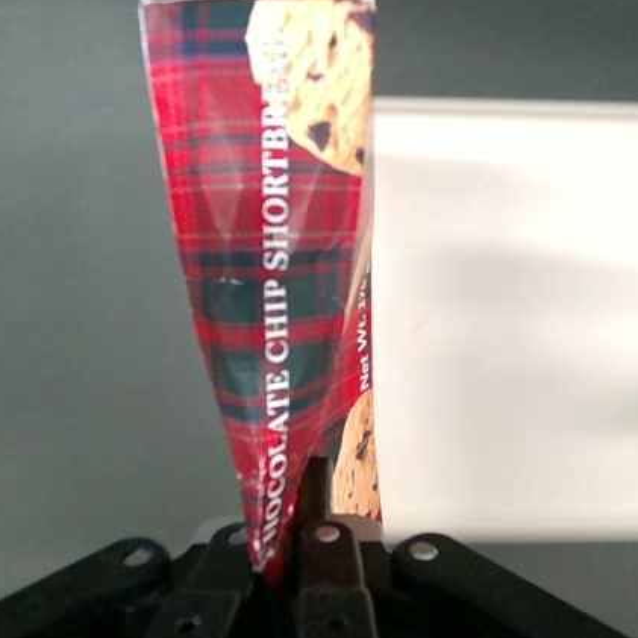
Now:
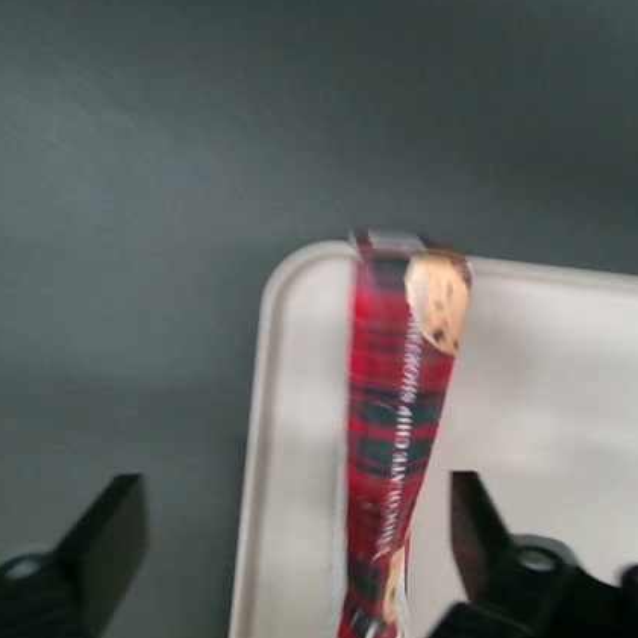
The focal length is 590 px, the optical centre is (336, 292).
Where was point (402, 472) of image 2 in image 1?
moved
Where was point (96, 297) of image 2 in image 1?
[152, 172]
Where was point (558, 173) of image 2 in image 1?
[548, 16]
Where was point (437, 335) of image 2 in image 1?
moved
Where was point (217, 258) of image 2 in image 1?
hidden
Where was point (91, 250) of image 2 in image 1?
[143, 130]
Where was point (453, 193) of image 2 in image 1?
[456, 44]
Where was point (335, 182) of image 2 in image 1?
hidden
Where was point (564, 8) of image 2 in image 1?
out of view
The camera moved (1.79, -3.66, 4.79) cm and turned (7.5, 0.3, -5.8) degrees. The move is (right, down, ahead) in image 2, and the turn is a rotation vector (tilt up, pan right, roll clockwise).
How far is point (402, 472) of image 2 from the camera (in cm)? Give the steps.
In image 1: it moved, so can't triangulate
Depth ≈ 19.1 cm
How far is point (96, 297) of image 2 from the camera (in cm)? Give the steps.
In image 1: (152, 172)
Lens distortion: small
Without the rotation = (152, 172) rotated by (-7.5, -0.3, 5.8) degrees = (161, 233)
Parallax in x = 161 - 96 = 65 px
Pixels from centre = 161 - 336 = -175 px
Depth = (focal length * move right - pixels from centre * move ahead) / parallax = (590 * 1.79 - (-175) * 4.79) / 65 = (1056.1 - (-838.25)) / 65 = 1894.35 / 65 = 29.1 cm
